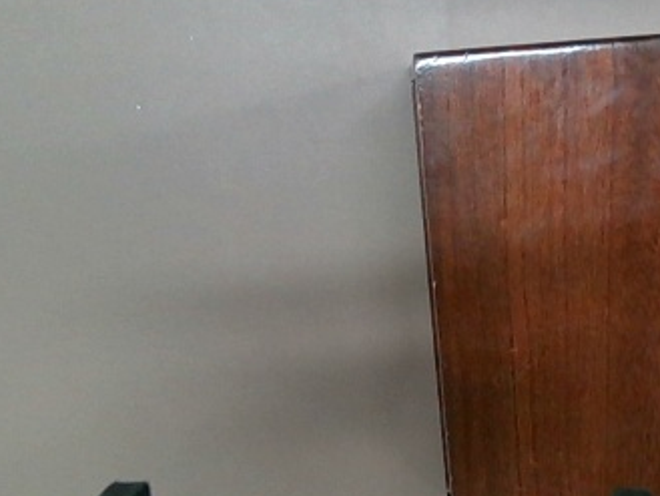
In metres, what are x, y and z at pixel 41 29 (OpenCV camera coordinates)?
(-0.207, -0.159, 0.584)

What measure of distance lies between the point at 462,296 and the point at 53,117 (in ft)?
1.187

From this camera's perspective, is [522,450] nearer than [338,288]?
Yes

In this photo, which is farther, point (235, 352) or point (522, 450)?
point (235, 352)

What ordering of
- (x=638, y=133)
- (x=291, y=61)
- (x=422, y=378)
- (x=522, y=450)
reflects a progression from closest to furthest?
(x=638, y=133) → (x=522, y=450) → (x=291, y=61) → (x=422, y=378)

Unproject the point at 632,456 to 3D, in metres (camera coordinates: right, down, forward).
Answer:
(0.158, 0.109, 0.394)

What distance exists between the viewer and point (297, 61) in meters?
0.573

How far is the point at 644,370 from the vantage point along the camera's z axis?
384mm

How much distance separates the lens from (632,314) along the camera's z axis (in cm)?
37.9

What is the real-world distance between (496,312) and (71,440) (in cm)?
40.3

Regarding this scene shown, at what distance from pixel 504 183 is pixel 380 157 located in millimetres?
219

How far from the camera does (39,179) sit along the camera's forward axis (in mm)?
606

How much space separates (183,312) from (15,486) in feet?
0.650

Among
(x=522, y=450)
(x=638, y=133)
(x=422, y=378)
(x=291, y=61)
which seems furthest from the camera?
(x=422, y=378)

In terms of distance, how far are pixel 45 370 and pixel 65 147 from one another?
0.570ft

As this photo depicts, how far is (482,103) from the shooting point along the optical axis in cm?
36.4

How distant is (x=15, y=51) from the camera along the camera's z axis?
1.930 ft

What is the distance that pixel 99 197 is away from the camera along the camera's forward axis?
1.986 feet

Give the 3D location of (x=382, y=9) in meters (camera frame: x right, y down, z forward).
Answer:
(0.038, -0.174, 0.560)

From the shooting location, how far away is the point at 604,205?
369 millimetres

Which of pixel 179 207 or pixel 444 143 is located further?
pixel 179 207

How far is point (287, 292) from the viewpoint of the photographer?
608 millimetres

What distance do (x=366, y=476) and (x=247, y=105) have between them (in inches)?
12.05
